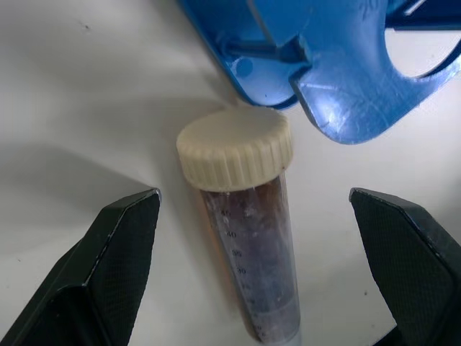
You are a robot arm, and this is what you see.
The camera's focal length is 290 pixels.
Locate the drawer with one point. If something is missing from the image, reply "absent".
absent
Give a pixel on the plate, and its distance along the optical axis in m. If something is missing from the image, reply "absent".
absent
